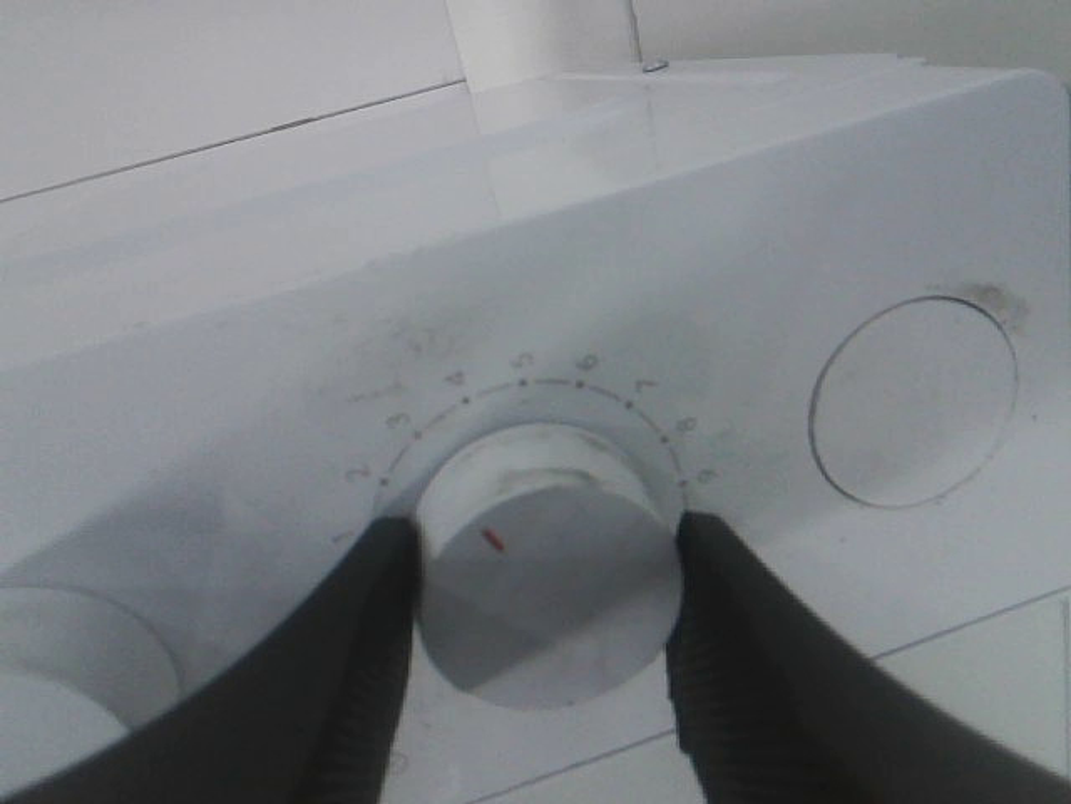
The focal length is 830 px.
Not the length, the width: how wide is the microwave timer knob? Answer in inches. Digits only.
1.3

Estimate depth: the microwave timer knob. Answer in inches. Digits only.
4.3

